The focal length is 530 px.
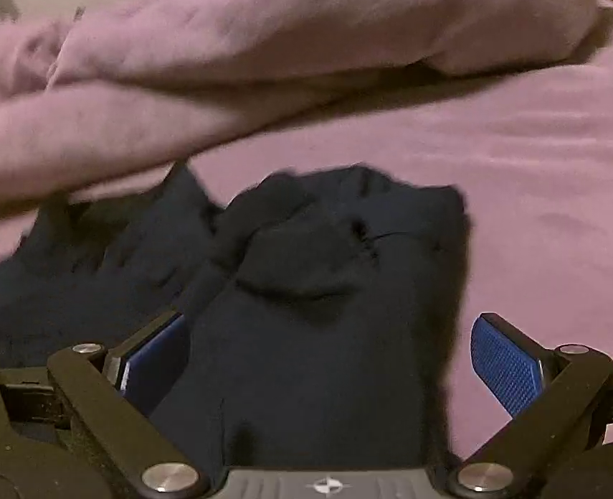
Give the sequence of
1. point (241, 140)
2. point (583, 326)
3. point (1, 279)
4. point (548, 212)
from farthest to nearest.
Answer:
point (241, 140) > point (1, 279) > point (548, 212) > point (583, 326)

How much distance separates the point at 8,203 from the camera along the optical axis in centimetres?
65.7

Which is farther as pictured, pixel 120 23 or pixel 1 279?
pixel 120 23

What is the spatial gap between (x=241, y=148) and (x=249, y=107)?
45 mm

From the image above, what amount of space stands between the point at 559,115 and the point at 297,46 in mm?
249

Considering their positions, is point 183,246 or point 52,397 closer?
point 52,397

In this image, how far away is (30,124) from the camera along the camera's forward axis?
584 millimetres

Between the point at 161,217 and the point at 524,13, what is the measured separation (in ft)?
1.17

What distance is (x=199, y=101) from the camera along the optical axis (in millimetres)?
541

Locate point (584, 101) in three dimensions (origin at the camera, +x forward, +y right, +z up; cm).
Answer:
(38.1, 22.7, 11.6)

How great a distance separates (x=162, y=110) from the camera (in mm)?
549

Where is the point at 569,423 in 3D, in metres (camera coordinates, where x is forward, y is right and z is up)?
(0.069, 0.038, -0.026)

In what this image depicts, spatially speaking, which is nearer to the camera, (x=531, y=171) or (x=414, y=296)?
(x=414, y=296)

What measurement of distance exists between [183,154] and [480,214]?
0.34m

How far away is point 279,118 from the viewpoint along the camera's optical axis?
543 mm

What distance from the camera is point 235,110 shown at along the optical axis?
0.54 m

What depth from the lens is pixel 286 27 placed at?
0.47 metres

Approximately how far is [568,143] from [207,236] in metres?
0.27

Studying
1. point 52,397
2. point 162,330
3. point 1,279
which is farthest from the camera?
point 1,279

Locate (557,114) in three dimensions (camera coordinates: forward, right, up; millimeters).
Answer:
(379, 199, 103)

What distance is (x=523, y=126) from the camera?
38.7cm

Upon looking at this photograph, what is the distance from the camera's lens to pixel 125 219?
1.535ft

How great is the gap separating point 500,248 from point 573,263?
47 mm
